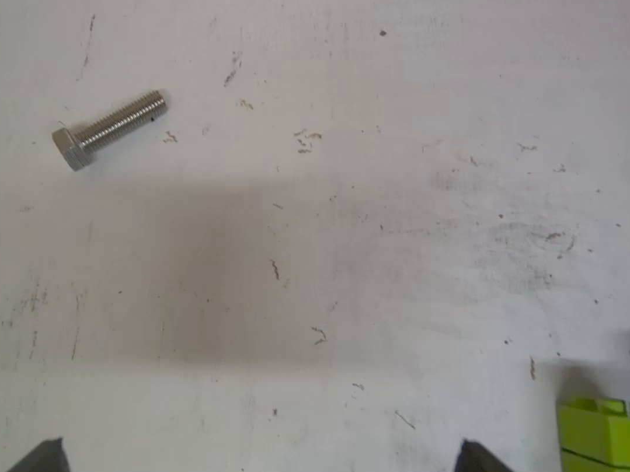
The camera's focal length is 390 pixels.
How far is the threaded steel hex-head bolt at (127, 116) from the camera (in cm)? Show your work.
Actual size ≈ 6.6 cm
Edge pixels: (60, 154), (164, 96)
Size in pixels = sqrt((164 - 60)^2 + (154 - 96)^2) = 119 px
Depth = focal length * actual size / size in pixels = 390 * 6.6 / 119 = 21.6 cm
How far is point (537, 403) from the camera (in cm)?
20.5
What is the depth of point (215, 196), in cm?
23.2
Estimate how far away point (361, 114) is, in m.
0.24
